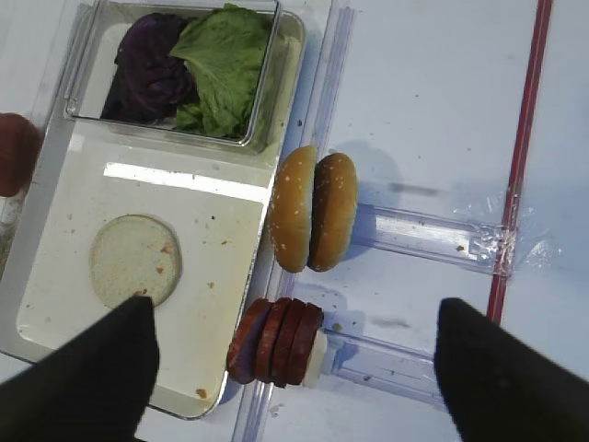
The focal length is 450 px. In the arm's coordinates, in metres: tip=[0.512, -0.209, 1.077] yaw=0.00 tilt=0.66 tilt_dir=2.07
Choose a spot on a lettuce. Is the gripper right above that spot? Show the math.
Lettuce: at (222, 46)
Spot straight below the gripper: (409, 307)
Error right in the picture: about -0.154 m
Error up in the picture: about 0.236 m
Picture right, in the arm's axes = (cos(yaw), sin(yaw)) = (cos(0.00), sin(0.00)) = (1.000, 0.000)
Picture up, in the arm's axes = (-sin(yaw), cos(yaw)) = (0.000, 1.000)
Move = error right * picture right + error up * picture up = -0.154 * (1.000, 0.000) + 0.236 * (0.000, 1.000) = (-0.154, 0.236) m
New position = tip + move = (0.512, -0.209) + (-0.154, 0.236) = (0.358, 0.027) m
Length of the move = sqrt((-0.154)^2 + 0.236^2) = 0.282 m
Lined up (within 0.02 m)? 0.282 >= 0.02, so no
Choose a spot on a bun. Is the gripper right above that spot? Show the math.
Bun: at (336, 181)
Spot straight below the gripper: (409, 307)
Error right in the picture: about -0.036 m
Error up in the picture: about 0.087 m
Picture right, in the arm's axes = (cos(yaw), sin(yaw)) = (cos(0.00), sin(0.00)) = (1.000, 0.000)
Picture up, in the arm's axes = (-sin(yaw), cos(yaw)) = (0.000, 1.000)
Move = error right * picture right + error up * picture up = -0.036 * (1.000, 0.000) + 0.087 * (0.000, 1.000) = (-0.036, 0.087) m
New position = tip + move = (0.512, -0.209) + (-0.036, 0.087) = (0.476, -0.122) m
Length of the move = sqrt((-0.036)^2 + 0.087^2) = 0.094 m
Lined up (within 0.02 m)? 0.094 >= 0.02, so no
